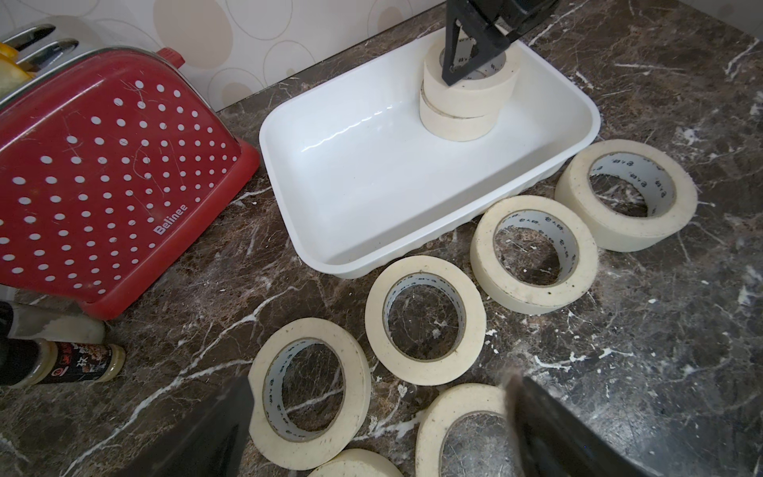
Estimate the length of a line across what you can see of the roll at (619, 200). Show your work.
True size ≈ 12.0 cm
Edges: (589, 228), (668, 156)
Size in the image = √((668 − 589)² + (228 − 156)²) = 107 px
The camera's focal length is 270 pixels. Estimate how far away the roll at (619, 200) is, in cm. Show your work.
Depth = focal length × true size ÷ size in the image = 270 × 12.0 ÷ 107 = 30.3 cm
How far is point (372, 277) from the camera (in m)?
0.32
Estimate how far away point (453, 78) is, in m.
0.29
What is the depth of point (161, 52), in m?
0.32
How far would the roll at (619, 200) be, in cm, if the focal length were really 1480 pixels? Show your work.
Depth = focal length × true size ÷ size in the image = 1480 × 12.0 ÷ 107 = 166.0 cm
